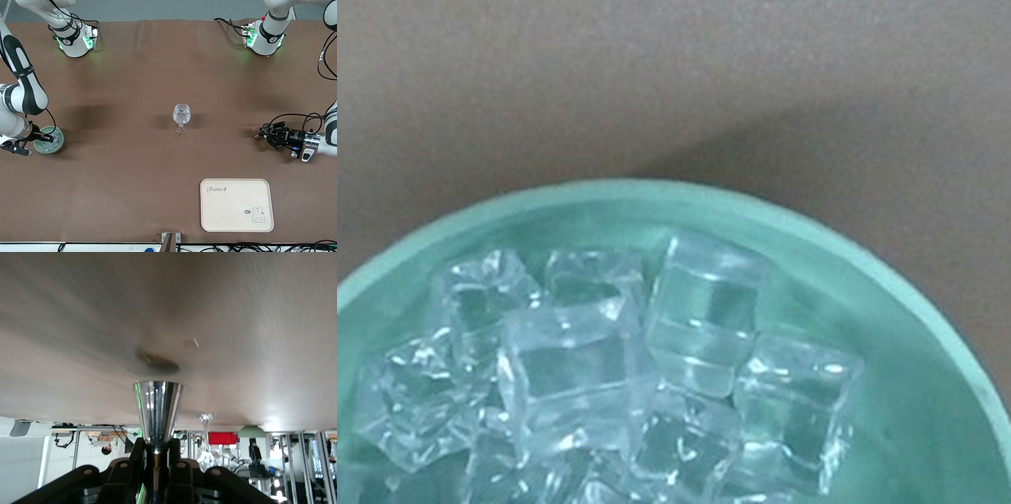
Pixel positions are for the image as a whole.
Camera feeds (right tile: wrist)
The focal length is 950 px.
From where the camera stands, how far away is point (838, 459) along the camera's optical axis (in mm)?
186

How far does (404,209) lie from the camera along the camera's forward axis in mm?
200

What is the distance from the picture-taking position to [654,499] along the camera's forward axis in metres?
0.18

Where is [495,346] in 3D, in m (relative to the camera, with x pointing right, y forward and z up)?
(-0.033, 0.176, -0.017)

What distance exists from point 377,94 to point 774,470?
0.361 ft

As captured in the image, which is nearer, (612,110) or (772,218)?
(772,218)

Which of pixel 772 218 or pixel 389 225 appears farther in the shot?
pixel 389 225

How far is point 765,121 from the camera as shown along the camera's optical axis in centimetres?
19.4

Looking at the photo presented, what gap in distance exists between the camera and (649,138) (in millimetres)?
195

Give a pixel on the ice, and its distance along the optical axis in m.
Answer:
(701, 353), 0.178 m

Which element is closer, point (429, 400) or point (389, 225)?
point (429, 400)

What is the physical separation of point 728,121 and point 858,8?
1.35 inches

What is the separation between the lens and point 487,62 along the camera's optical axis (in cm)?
19.2

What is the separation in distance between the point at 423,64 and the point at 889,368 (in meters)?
0.11

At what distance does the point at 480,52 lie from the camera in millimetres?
192

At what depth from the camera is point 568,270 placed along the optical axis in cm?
17.2

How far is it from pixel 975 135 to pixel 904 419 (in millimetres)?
61

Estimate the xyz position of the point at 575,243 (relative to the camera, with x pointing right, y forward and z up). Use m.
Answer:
(-0.018, 0.170, 0.002)
